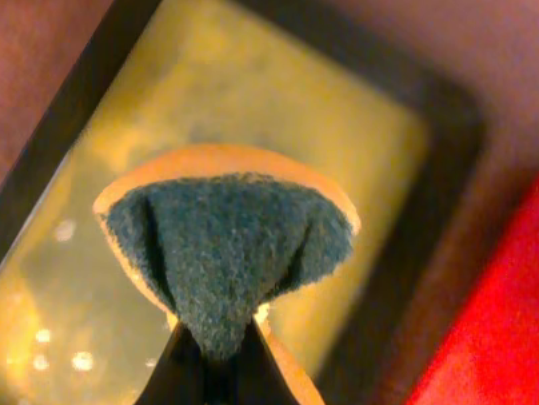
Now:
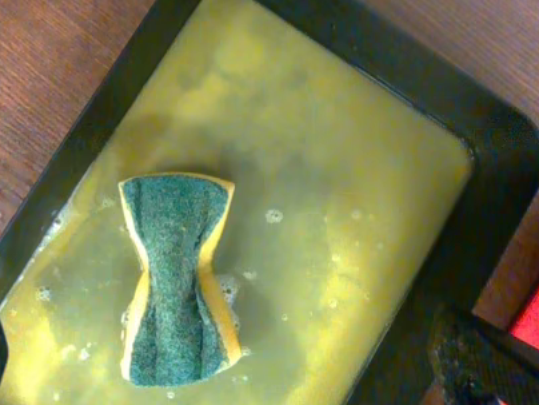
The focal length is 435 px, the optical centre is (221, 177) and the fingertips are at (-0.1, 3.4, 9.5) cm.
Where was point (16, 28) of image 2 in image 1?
out of view
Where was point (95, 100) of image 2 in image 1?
[65, 90]
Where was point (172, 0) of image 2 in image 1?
out of view
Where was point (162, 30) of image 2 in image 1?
[126, 25]
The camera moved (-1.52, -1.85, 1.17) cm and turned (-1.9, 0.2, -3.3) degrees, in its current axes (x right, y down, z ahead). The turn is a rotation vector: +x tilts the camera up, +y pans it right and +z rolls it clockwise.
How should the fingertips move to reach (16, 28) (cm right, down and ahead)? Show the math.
Match in image 1: out of view, so can't triangulate
Depth ≈ 21.4 cm
Right of the camera = (x - centre x) * depth / focal length = (16 - 221) * 21.4 / 435 = -10.1 cm
Down from the camera = (y - centre y) * depth / focal length = (28 - 177) * 21.4 / 435 = -7.3 cm
From the fingertips = (right, down, depth) - fingertips = (-10.1, -7.3, 21.4) - (-0.1, 3.4, 9.5) = (-10.0, -10.7, 11.9) cm
Would the fingertips close on that exact spot? no
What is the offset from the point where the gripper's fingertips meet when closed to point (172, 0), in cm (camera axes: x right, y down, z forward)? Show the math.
Match in image 1: out of view, so can't triangulate
Depth ≈ 20.3 cm
Right of the camera = (x - centre x) * depth / focal length = (172 - 221) * 20.3 / 435 = -2.3 cm
Down from the camera = (y - centre y) * depth / focal length = (0 - 177) * 20.3 / 435 = -8.3 cm
From the fingertips = (right, down, depth) - fingertips = (-2.3, -8.3, 20.3) - (-0.1, 3.4, 9.5) = (-2.2, -11.7, 10.8) cm
Would the fingertips close on that exact spot? no
